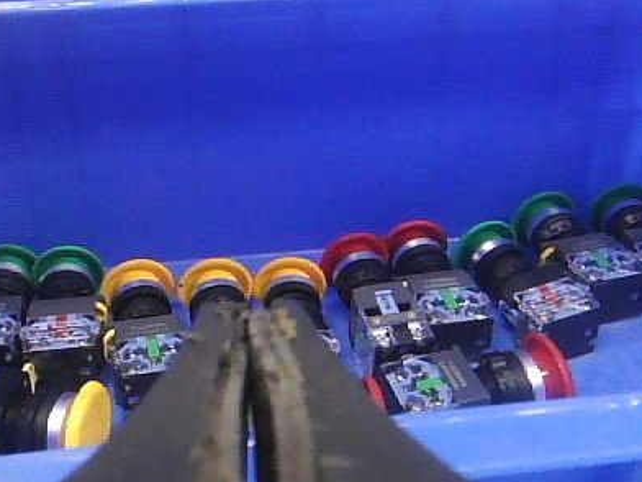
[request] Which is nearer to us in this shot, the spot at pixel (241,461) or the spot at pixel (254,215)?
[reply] That would be the spot at pixel (241,461).
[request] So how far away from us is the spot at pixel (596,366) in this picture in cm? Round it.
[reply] Estimated at 41 cm.
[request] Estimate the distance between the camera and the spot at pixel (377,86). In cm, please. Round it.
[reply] Approximately 44 cm.
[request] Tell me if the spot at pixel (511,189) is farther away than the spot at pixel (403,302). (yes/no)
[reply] Yes
